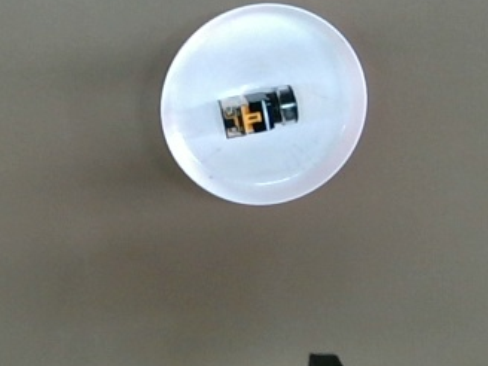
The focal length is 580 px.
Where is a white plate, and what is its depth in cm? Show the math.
Position in the image: (265, 45)
Edges: (171, 151), (356, 58)
Apparent size = √((356 − 171)² + (151 − 58)²) = 207 px
Real size ≈ 18.4 cm
Depth = focal length × real size / apparent size = 580 × 18.4 / 207 = 51.6 cm
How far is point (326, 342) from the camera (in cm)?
61.3
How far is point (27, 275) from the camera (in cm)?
58.4
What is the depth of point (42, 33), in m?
0.510
